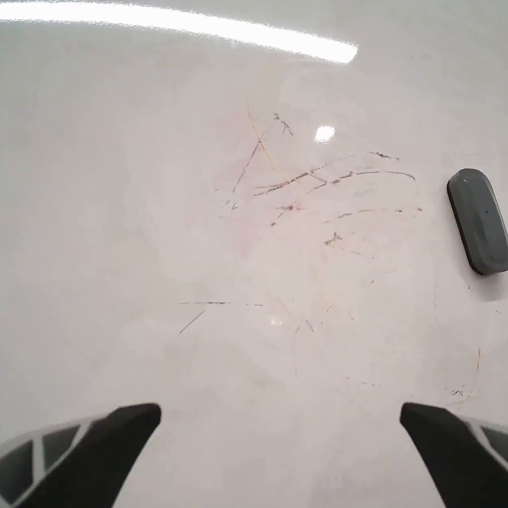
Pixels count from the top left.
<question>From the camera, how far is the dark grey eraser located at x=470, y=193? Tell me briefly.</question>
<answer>Depth: 415 mm.</answer>
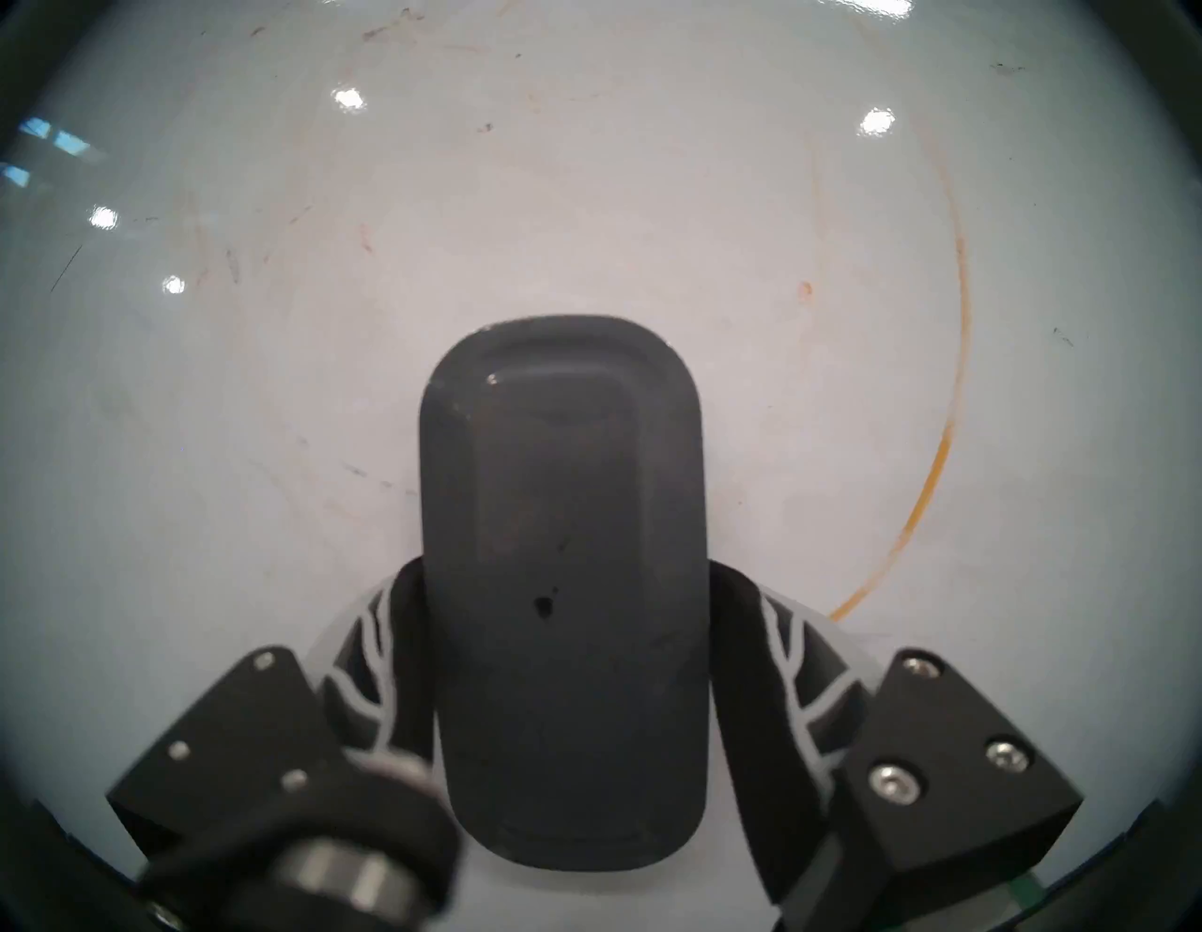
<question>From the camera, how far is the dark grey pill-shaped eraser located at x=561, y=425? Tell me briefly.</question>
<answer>Depth: 89 mm.</answer>
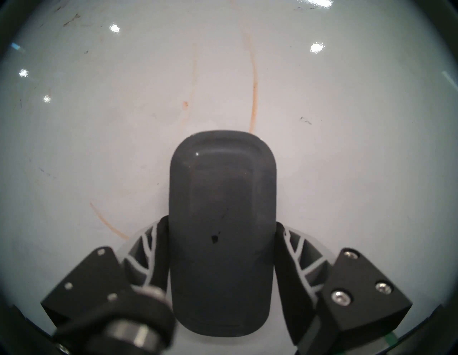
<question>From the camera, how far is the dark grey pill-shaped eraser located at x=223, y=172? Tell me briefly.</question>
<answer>Depth: 89 mm.</answer>
